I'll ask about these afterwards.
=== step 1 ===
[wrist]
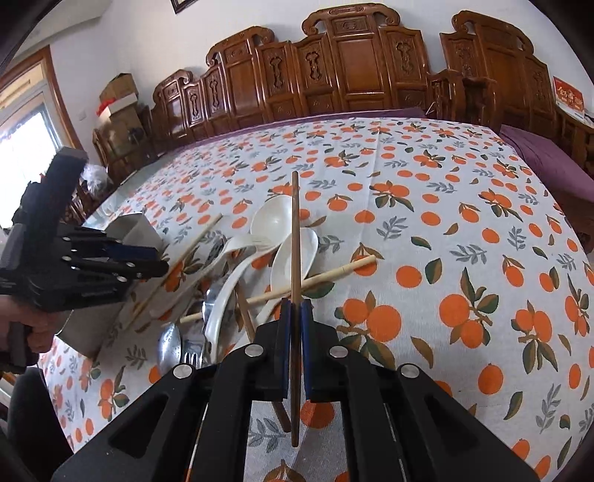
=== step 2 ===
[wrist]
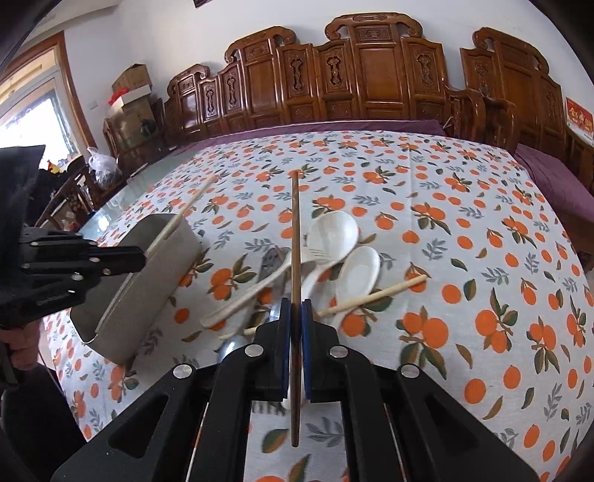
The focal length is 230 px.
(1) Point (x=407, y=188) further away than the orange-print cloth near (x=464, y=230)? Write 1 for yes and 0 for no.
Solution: 1
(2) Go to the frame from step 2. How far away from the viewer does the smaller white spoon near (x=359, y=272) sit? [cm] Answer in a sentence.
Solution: From the lens, the smaller white spoon near (x=359, y=272) is about 20.0cm away.
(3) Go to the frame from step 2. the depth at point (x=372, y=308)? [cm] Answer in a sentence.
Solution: Point (x=372, y=308) sits 18.8cm from the camera.
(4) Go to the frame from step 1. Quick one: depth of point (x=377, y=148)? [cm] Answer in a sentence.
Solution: The distance from the camera to point (x=377, y=148) comes out to 33.9cm.
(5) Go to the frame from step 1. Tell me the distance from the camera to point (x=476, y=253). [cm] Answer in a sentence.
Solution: The range from the camera to point (x=476, y=253) is 15.5cm.
